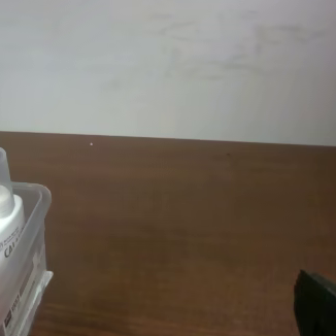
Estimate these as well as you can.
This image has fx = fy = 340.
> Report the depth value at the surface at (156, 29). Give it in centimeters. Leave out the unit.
55.1
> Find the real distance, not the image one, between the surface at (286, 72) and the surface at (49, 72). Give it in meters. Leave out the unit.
0.401
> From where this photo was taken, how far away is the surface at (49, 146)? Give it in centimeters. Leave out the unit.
56.6
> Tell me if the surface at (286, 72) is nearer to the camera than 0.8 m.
Yes.
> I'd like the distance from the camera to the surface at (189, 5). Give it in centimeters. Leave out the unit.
53.8
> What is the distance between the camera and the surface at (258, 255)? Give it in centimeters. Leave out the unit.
37.2
